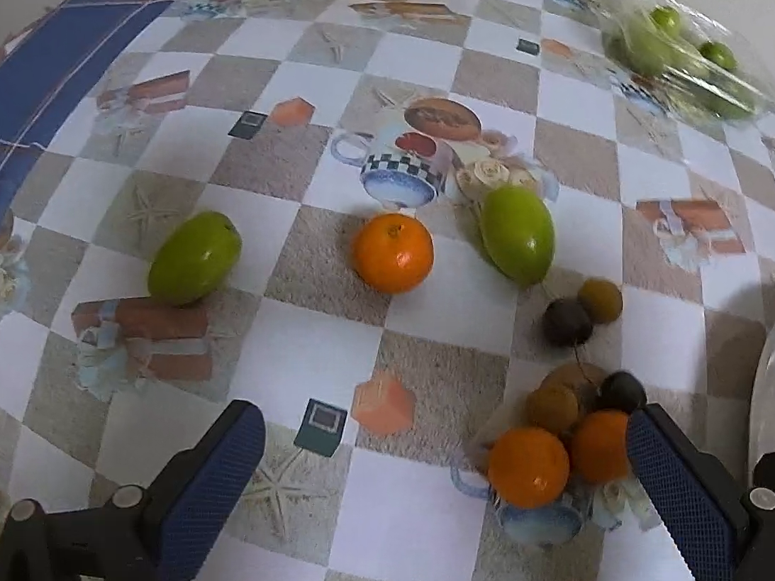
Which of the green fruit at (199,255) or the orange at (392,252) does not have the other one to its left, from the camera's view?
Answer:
the green fruit
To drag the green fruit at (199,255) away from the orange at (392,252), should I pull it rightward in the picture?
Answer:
no
